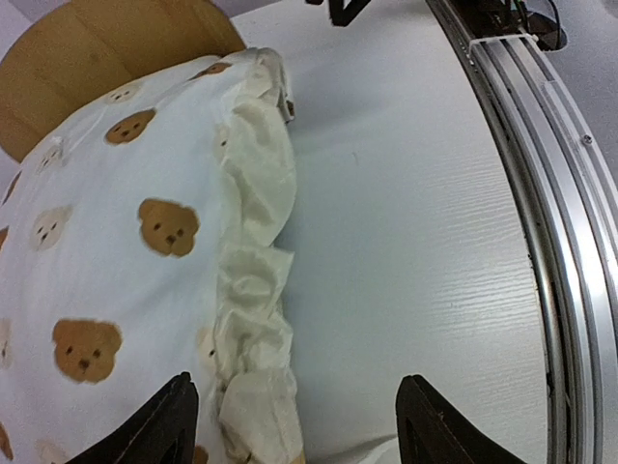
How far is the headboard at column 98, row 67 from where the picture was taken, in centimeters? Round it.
28 centimeters.
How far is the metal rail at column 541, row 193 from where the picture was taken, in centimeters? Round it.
25 centimeters.
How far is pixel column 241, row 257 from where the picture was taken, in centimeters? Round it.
19 centimeters.
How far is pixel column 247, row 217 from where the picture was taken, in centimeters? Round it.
22 centimeters.
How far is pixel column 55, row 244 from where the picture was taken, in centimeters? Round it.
15 centimeters.
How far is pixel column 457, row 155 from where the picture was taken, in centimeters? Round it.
30 centimeters.
